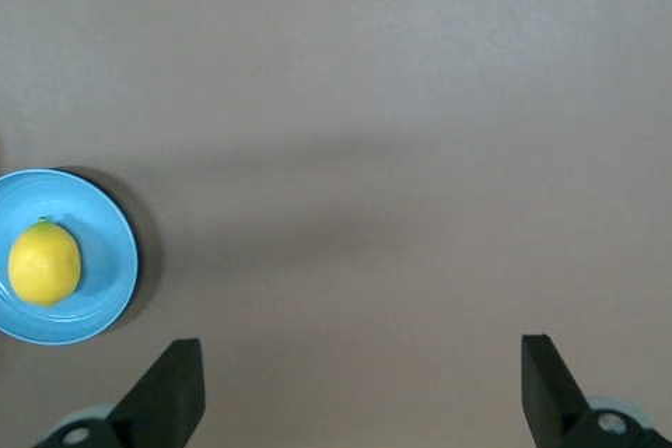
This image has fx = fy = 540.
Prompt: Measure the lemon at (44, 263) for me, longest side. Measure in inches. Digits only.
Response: 3.5

